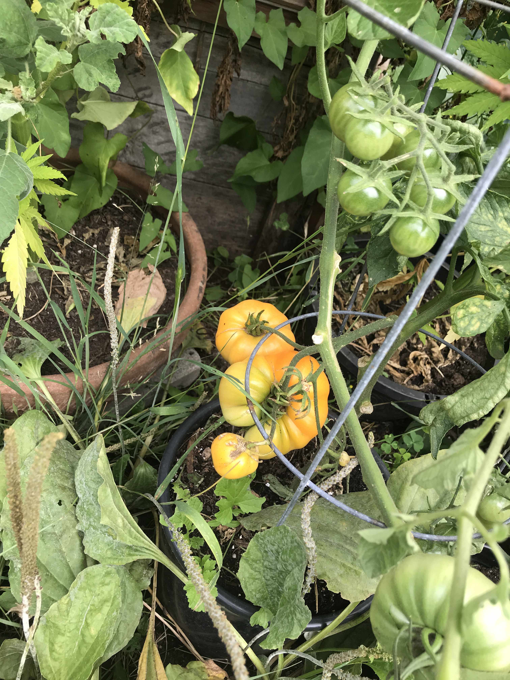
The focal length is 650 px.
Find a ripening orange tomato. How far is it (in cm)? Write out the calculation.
Pixel: (250, 330)
Edges: (215, 338), (289, 326)
Apparent span = √((289 − 215)² + (338 − 326)²) = 75 px
Real span ≈ 7.7 cm
Depth = focal length × real span / apparent span = 650 × 7.7 / 75 = 66.7 cm
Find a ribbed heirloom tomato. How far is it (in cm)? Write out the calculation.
Pixel: (261, 388)
Edges: (220, 383), (326, 417)
Apparent span = √((326 − 220)² + (417 − 383)²) = 111 px
Real span ≈ 10.7 cm
Depth = focal length × real span / apparent span = 650 × 10.7 / 111 = 62.7 cm
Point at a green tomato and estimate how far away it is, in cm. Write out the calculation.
Pixel: (346, 107)
Edges: (331, 129), (357, 94)
Apparent span = √((357 − 331)² + (129 − 94)²) = 44 px
Real span ≈ 3.0 cm
Depth = focal length × real span / apparent span = 650 × 3.0 / 44 = 44.3 cm
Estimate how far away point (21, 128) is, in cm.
68.6
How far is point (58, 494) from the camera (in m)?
0.676
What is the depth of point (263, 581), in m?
0.588
